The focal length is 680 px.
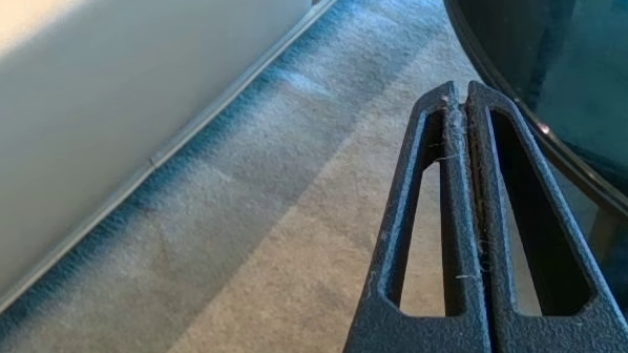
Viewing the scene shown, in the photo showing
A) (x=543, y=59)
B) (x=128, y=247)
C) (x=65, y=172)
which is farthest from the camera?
(x=128, y=247)

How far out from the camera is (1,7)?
0.659 m

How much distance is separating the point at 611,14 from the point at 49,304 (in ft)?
2.555

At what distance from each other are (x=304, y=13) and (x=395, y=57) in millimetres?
221

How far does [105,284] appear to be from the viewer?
3.210 feet

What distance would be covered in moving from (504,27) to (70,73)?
16.72 inches

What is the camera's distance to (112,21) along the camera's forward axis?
73.0cm

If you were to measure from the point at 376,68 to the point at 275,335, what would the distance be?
21.53 inches

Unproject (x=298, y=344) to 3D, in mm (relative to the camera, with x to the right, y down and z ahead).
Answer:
(-17, 214, 903)

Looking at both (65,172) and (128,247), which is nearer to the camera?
(65,172)

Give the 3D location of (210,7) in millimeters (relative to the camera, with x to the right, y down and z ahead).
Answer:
(-127, -210, 875)

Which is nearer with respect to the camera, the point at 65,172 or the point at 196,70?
the point at 65,172

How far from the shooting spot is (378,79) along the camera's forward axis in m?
1.233

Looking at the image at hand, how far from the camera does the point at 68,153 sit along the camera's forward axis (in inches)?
30.38

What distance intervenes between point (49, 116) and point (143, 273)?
33.0 centimetres

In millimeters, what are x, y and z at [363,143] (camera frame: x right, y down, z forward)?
(84, -54, 1137)

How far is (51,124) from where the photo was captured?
0.728 metres

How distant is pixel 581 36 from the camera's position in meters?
0.590

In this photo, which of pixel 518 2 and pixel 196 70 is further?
pixel 196 70

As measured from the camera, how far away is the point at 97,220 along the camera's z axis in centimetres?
86.7

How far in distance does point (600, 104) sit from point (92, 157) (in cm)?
55.1

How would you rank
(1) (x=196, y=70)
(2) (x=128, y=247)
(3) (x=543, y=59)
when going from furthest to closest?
(2) (x=128, y=247)
(1) (x=196, y=70)
(3) (x=543, y=59)

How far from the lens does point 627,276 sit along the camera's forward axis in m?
0.883
